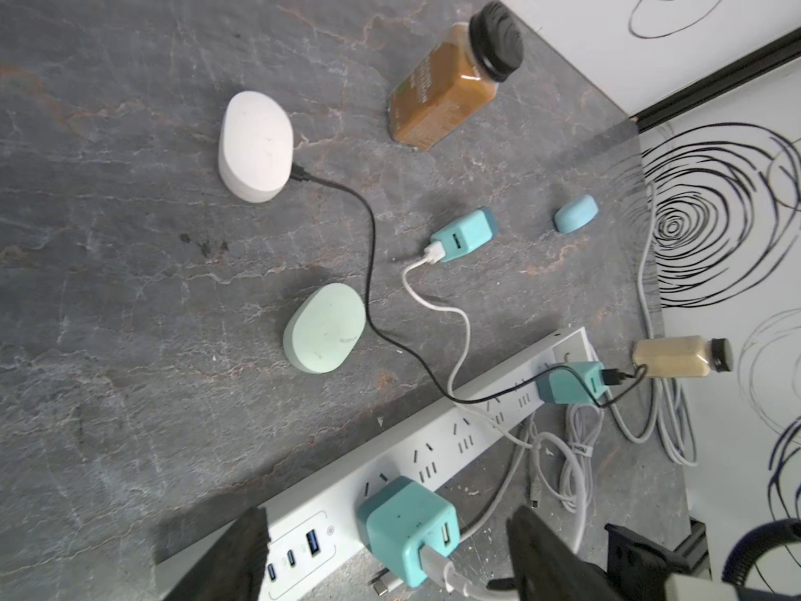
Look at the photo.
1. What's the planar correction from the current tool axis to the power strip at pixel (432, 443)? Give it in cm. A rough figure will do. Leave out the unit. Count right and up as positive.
(3, -10)
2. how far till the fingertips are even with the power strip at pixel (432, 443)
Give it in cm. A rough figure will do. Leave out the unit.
12
